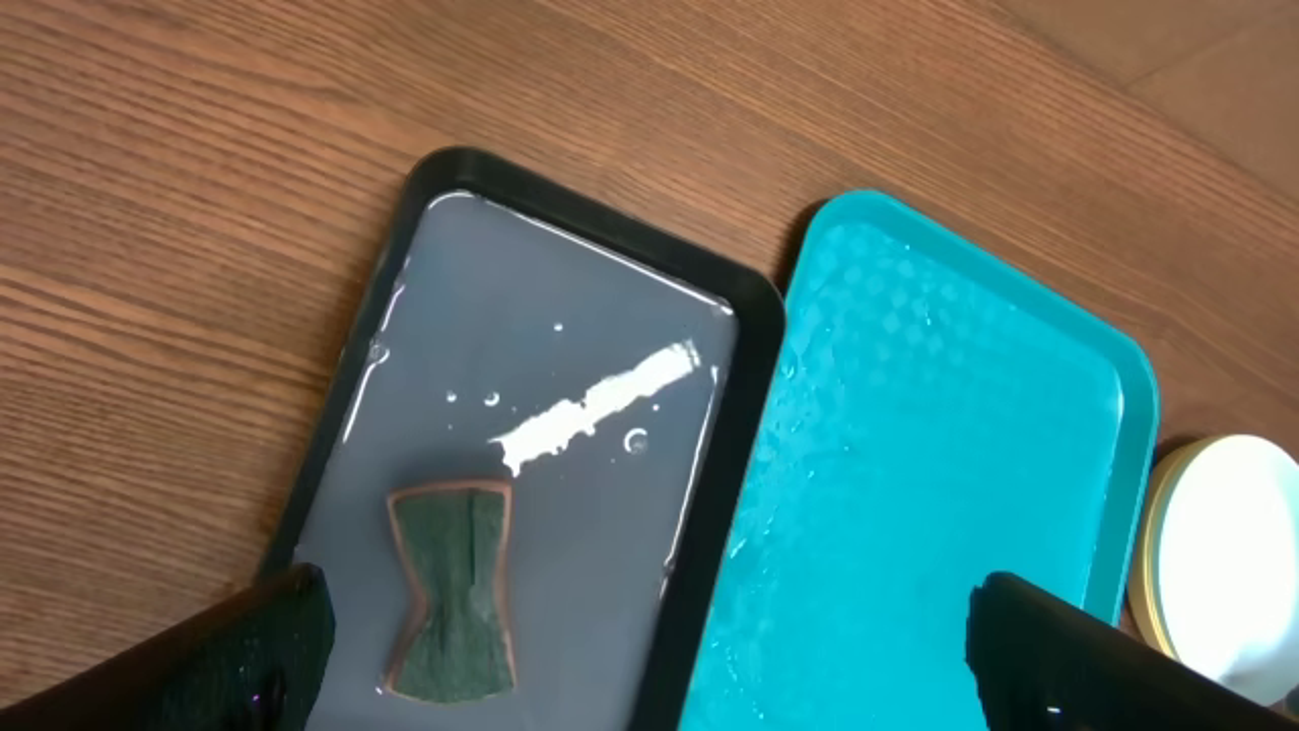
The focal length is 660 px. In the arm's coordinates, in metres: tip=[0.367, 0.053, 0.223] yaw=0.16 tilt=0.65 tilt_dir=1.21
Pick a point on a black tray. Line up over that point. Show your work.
Black tray: pixel (654, 660)
Spot straight below the gripper: (484, 485)
Offset right in the picture ~ 0.086 m
Offset up in the picture ~ -0.087 m
Picture right, in the arm's axes = (cos(yaw), sin(yaw)) = (cos(0.16), sin(0.16)) = (0.987, 0.159)
Picture up, in the arm's axes = (-sin(yaw), cos(yaw)) = (-0.159, 0.987)
Move = offset right * picture right + offset up * picture up = 0.086 * (0.987, 0.159) + (-0.087) * (-0.159, 0.987) = (0.099, -0.072) m
New position = tip + move = (0.367, 0.053) + (0.099, -0.072) = (0.466, -0.019) m
Distance to move = sqrt(0.099**2 + (-0.072)**2) = 0.122 m
Lined up before moving (within 0.02 m)? 0.122 >= 0.02, so no
